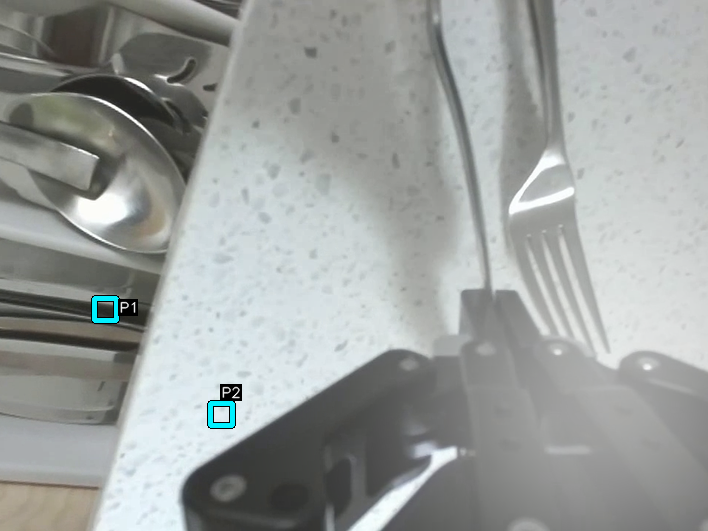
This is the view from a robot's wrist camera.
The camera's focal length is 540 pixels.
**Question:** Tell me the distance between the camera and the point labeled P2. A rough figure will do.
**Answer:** 17cm.

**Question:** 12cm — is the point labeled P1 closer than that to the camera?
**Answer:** Nope.

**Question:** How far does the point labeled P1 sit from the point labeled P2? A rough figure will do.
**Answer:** 16cm.

